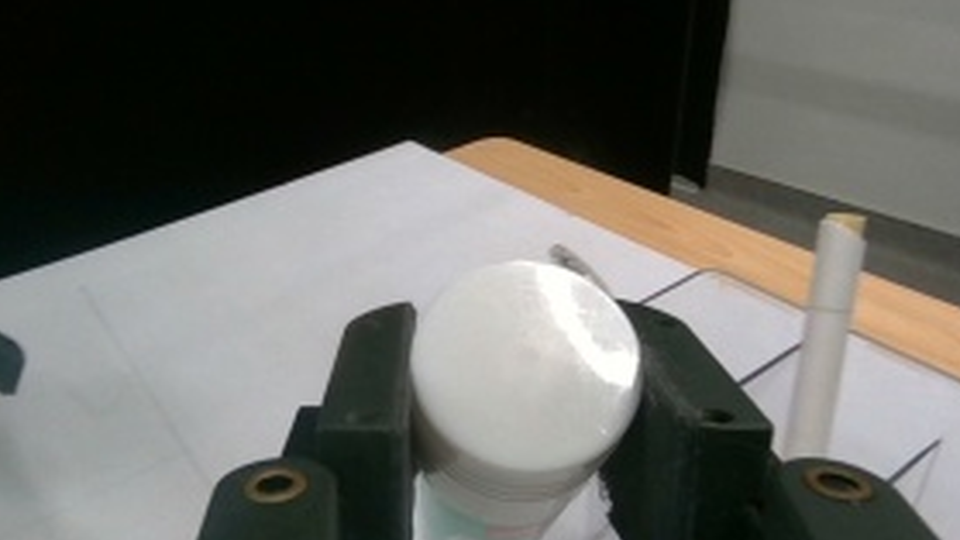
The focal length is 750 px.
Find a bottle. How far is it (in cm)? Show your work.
Position in the image: (517, 366)
Endpoints: (421, 429), (631, 415)
Apparent span = √((631 − 421)² + (429 − 415)²) = 210 px
Physical span ≈ 2.4 cm
Depth = focal length × physical span / apparent span = 750 × 2.4 / 210 = 8.6 cm
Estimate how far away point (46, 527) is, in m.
0.32
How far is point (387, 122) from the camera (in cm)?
118.0
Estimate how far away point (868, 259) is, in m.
1.60
